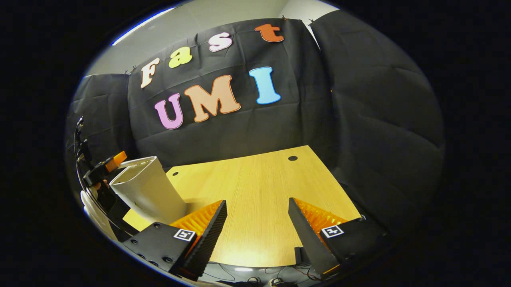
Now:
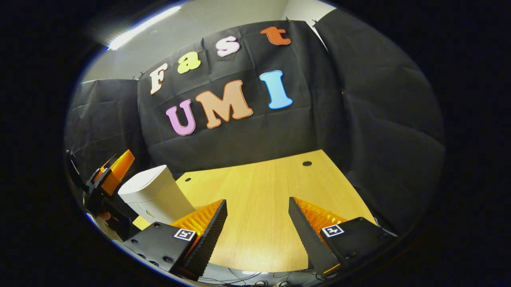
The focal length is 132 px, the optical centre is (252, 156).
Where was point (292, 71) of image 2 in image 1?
[282, 67]
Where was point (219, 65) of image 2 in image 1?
[210, 60]
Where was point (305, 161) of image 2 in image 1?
[291, 155]
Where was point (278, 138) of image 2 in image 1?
[264, 133]
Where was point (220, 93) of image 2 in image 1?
[209, 87]
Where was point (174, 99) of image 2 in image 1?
[163, 93]
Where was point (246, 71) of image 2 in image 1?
[236, 66]
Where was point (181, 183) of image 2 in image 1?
[170, 177]
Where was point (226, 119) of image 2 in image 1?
[214, 114]
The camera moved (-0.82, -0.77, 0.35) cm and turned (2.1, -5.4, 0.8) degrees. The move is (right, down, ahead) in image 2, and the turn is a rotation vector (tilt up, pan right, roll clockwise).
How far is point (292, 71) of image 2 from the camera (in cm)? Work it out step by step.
Match in image 1: (282, 67)
Lens distortion: too large to triangulate
Estimated depth ≈ 64.8 cm
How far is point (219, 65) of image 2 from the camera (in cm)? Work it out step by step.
Match in image 1: (210, 60)
Lens distortion: too large to triangulate
Estimated depth ≈ 71.0 cm
